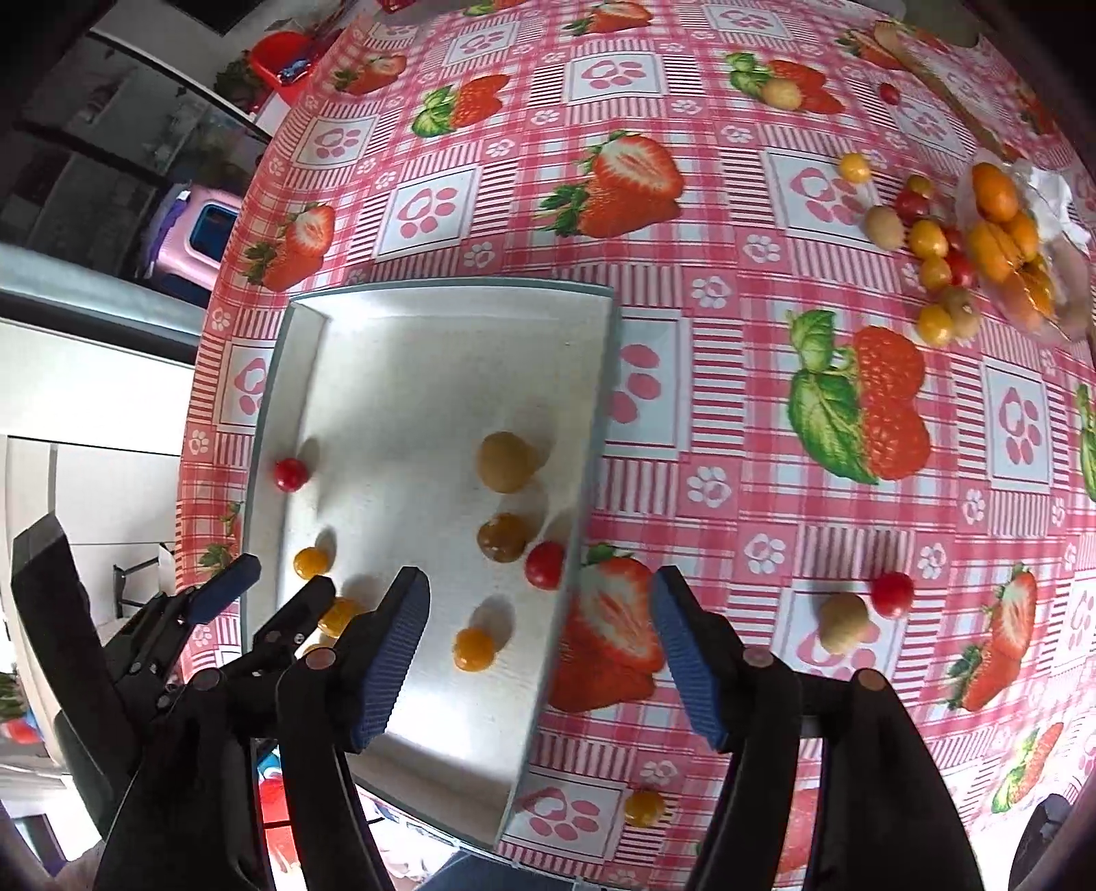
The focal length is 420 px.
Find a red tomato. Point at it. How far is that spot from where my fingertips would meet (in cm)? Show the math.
Where the fingertips would meet: at (541, 583), depth ≈ 12.9 cm
Red tomato: at (546, 558), depth ≈ 17.6 cm
Forward = object depth − fingertip depth = 17.6 − 12.9 = 4.7 cm
Right of the fingertips ≈ 0.2 cm
Down from the fingertips ≈ 0.2 cm
Total distance = √(forward² + right² + down²) = √(4.7² + 0.2² + 0.2²) = 4.7 cm
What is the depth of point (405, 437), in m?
0.22
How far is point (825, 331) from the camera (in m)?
0.16
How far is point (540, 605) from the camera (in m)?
0.19
